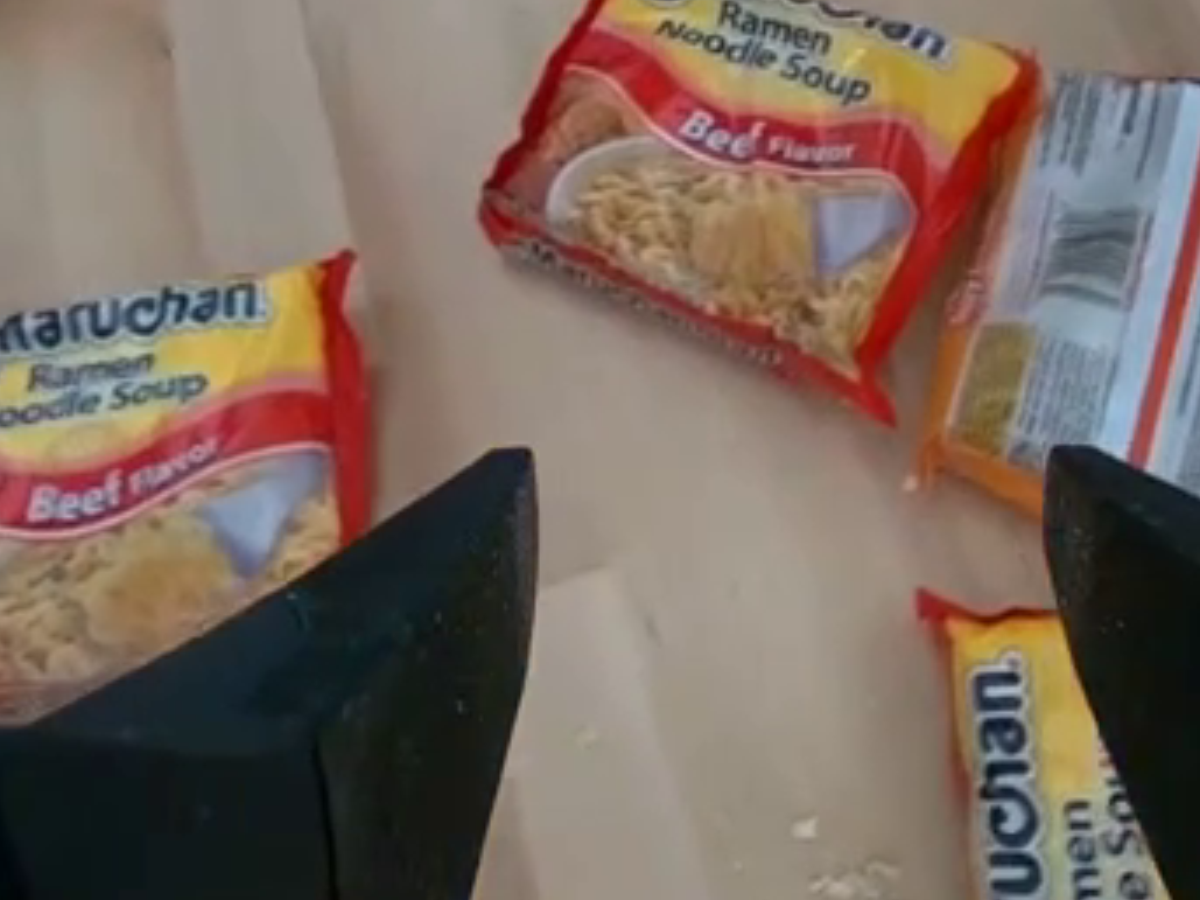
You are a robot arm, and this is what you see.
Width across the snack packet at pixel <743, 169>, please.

5.1 inches

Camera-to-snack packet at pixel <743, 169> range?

12.5 inches

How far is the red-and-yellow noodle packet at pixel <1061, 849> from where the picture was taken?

9.9 inches

